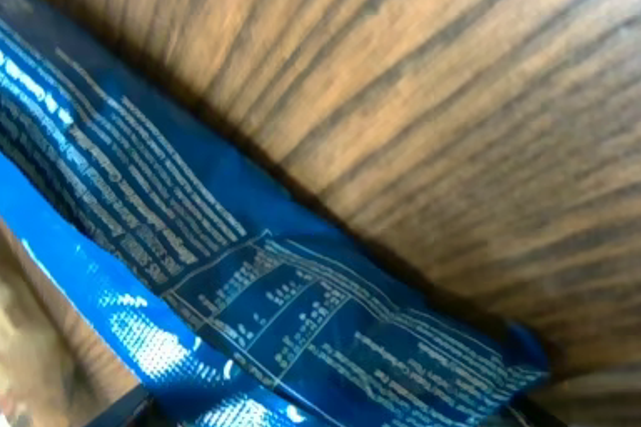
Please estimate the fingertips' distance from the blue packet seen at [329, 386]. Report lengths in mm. approx. 14 mm
